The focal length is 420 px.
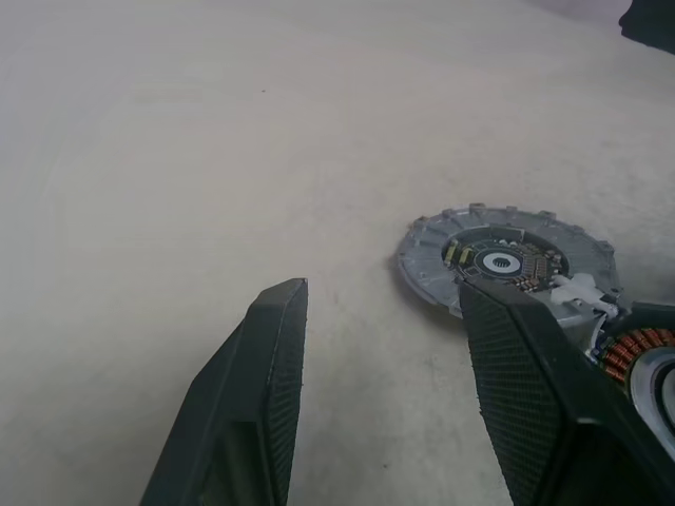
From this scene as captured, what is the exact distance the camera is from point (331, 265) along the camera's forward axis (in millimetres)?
173

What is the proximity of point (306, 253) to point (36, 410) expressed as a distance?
0.340 feet

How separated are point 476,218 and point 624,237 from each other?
0.281 feet

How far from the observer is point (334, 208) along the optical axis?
0.659 feet

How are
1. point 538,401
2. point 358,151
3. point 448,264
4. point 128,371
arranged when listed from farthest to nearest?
point 358,151 > point 448,264 > point 128,371 > point 538,401

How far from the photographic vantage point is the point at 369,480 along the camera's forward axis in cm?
11.3

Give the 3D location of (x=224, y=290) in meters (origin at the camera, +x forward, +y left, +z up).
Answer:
(0.157, 0.043, -0.013)

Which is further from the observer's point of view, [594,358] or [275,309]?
[594,358]

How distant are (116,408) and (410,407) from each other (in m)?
0.087

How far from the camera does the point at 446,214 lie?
7.65 inches

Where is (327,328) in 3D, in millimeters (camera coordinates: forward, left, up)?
(150, 4, -26)

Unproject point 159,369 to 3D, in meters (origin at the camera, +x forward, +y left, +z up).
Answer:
(0.128, 0.055, -0.036)

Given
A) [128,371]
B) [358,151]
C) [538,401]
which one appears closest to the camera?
[538,401]

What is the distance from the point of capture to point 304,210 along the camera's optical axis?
19.8 cm

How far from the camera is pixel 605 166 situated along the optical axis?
0.864ft

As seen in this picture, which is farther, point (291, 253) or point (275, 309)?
point (291, 253)

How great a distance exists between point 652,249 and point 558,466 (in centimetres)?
19.7

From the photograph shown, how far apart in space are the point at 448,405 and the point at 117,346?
10.7cm

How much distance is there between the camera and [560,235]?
7.06 inches

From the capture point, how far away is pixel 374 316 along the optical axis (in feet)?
0.513

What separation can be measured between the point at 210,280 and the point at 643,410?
0.494ft

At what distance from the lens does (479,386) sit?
9.4 centimetres

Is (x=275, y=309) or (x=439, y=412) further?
(x=439, y=412)
